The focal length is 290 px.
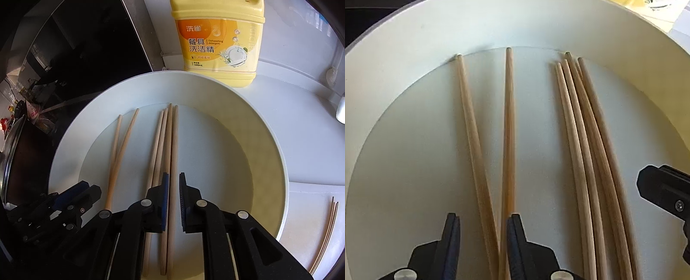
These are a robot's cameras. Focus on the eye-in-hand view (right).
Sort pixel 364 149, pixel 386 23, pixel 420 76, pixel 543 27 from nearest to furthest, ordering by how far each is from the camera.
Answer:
pixel 386 23
pixel 364 149
pixel 420 76
pixel 543 27

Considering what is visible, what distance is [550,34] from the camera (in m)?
0.22

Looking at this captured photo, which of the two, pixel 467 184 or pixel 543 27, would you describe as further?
pixel 543 27

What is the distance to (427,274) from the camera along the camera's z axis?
78 millimetres

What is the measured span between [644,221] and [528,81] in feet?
0.42

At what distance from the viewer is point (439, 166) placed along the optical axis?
164 mm

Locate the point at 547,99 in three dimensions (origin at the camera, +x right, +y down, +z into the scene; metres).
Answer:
(0.022, -0.029, 0.205)

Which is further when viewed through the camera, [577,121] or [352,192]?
[577,121]

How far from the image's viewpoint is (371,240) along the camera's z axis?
0.443 feet

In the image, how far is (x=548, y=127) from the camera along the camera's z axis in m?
0.19

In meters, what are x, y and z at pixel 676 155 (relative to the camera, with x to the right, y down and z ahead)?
(0.133, 0.011, 0.214)

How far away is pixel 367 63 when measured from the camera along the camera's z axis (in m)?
0.14

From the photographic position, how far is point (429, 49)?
179 mm

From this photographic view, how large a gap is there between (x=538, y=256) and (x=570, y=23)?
7.00 inches

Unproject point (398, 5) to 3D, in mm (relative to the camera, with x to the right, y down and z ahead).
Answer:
(-117, -139, 254)

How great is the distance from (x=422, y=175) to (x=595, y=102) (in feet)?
0.43

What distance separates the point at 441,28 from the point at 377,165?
0.10m

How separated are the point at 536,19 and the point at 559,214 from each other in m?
0.14

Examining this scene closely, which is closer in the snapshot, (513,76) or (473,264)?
(473,264)

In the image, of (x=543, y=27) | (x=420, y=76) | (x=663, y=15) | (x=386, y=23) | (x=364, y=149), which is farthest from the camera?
(x=663, y=15)

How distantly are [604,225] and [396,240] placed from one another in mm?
124

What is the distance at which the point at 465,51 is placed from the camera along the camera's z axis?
0.667ft

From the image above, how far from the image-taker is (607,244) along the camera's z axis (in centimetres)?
16.6
